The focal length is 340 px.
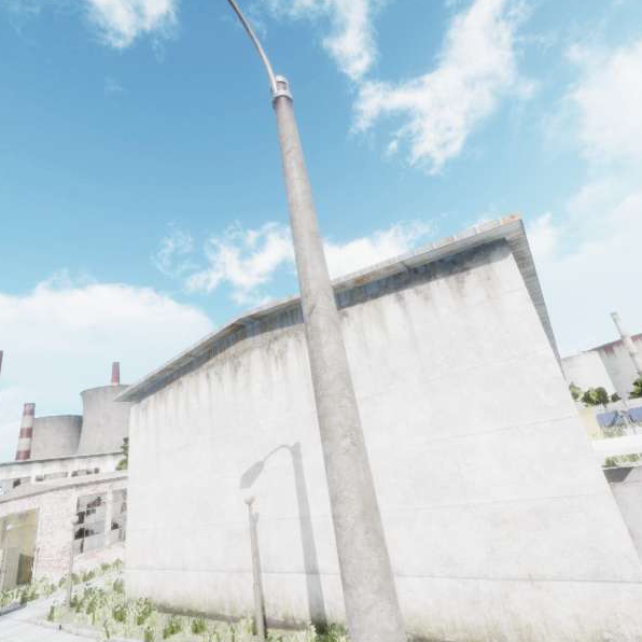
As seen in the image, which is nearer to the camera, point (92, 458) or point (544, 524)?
point (544, 524)

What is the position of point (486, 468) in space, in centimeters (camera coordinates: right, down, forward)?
(346, 308, 711)

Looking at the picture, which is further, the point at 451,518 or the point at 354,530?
the point at 451,518

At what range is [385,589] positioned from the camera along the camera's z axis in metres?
2.60

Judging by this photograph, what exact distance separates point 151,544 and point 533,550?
13023 mm

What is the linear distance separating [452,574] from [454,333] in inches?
201

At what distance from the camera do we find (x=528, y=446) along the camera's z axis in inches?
266

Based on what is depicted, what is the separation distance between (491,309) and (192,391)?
11.0m

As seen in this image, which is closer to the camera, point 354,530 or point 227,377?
point 354,530

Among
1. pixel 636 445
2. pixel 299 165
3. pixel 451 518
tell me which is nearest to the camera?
pixel 299 165

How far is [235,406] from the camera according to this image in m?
11.9

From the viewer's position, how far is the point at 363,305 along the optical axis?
9697mm

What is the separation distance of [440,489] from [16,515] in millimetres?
26773

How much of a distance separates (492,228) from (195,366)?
447 inches

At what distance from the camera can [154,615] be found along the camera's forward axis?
11.2 metres

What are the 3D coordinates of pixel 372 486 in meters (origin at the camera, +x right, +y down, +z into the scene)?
(0.44, 1.42, 2.93)

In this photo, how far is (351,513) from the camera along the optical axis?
2.76 meters

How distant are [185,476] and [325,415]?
11.9m

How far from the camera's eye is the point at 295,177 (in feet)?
13.4

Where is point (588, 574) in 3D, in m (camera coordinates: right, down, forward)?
(4.67, 4.42, 5.87)

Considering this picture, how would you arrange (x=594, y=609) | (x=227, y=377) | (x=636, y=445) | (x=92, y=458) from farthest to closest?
(x=92, y=458), (x=227, y=377), (x=636, y=445), (x=594, y=609)

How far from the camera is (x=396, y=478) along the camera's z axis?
8163 millimetres

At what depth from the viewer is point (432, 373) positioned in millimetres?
8168
